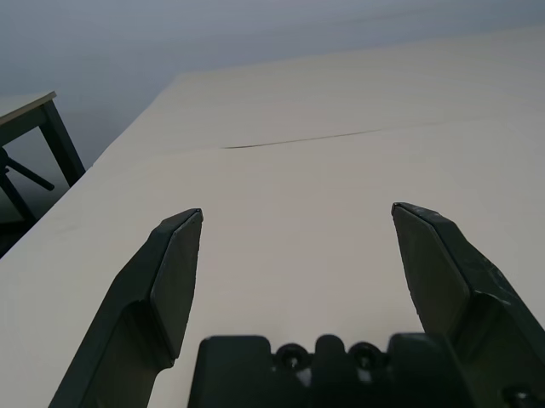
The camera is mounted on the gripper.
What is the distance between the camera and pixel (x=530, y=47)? 65.2 centimetres
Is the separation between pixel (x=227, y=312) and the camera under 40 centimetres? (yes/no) yes
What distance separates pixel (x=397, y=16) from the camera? 78.8 centimetres
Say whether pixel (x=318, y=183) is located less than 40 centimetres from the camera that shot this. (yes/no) yes
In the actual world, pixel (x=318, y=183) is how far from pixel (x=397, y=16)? 67.0 centimetres
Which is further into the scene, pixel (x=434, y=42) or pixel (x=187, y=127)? pixel (x=434, y=42)
